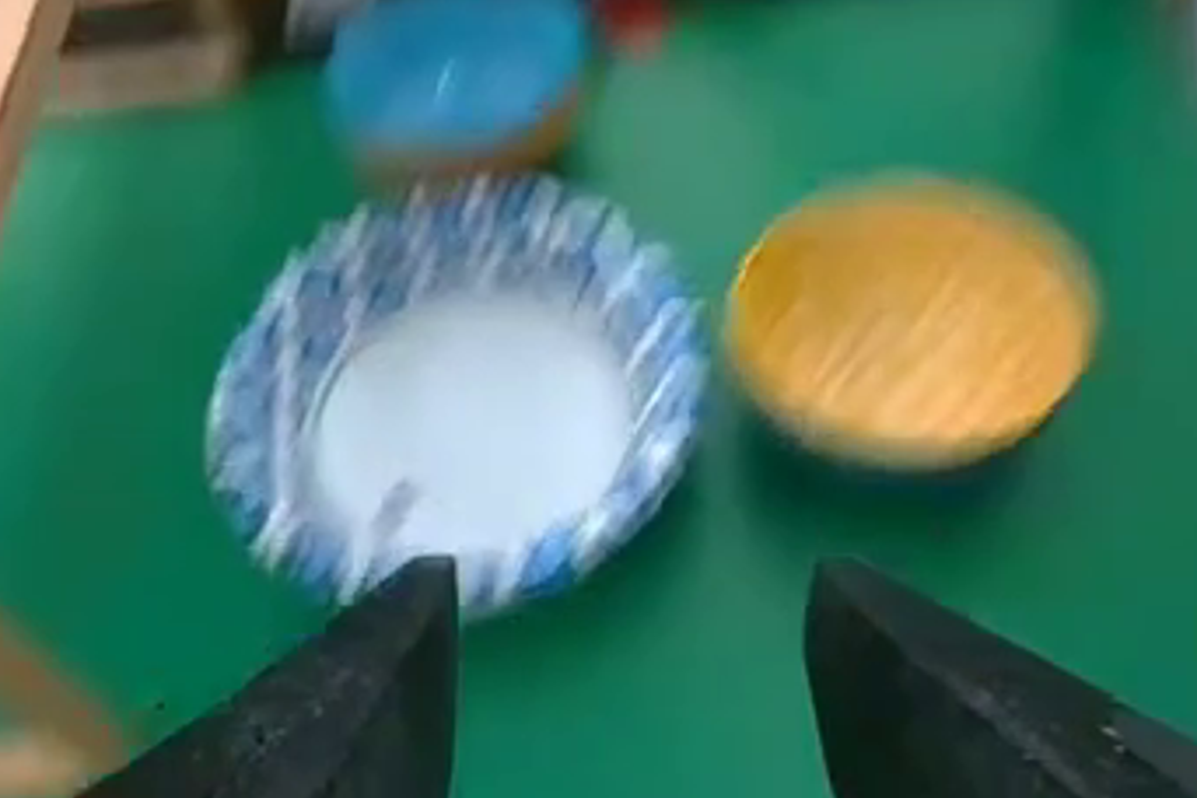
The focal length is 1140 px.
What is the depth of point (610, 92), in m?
0.568
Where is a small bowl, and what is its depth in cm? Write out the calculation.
Location: (456, 68)
Opposite edges: (331, 89), (587, 50)
Size in pixels = √((587 − 331)² + (89 − 50)²) = 259 px
Physical size ≈ 11.9 cm
Depth = focal length × physical size ÷ size in pixels = 1140 × 11.9 ÷ 259 = 52.4 cm
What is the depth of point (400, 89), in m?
0.537
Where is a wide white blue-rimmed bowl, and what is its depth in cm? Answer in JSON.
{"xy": [463, 376], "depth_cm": 46.8}
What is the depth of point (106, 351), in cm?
51.0
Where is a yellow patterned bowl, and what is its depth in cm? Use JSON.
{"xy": [915, 292], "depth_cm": 44.0}
